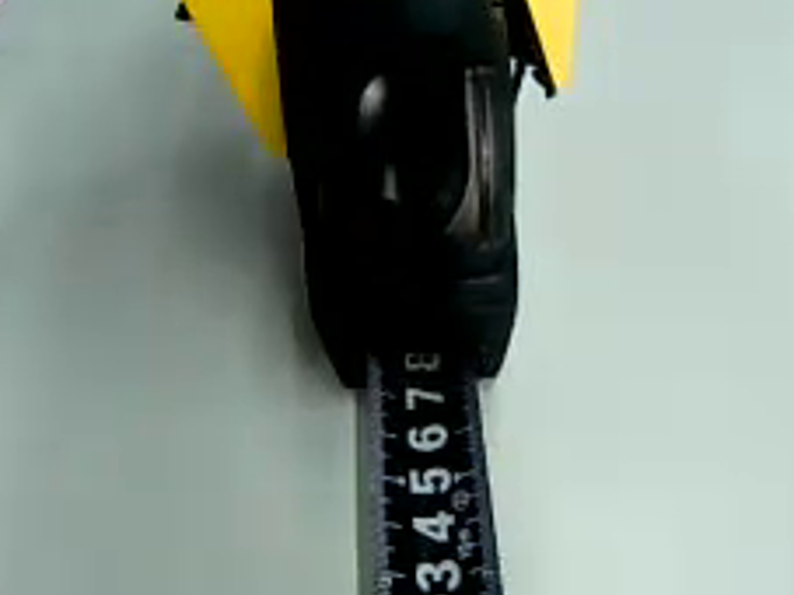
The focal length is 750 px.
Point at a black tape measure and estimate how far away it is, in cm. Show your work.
Pixel: (435, 551)
Endpoints: (370, 559), (495, 546)
Apparent size = sqrt((495 - 370)^2 + (559 - 546)^2) = 126 px
Physical size: about 2.3 cm
Depth = focal length * physical size / apparent size = 750 * 2.3 / 126 = 13.7 cm
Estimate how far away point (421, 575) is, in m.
0.13
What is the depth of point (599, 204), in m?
0.21
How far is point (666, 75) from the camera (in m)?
0.26
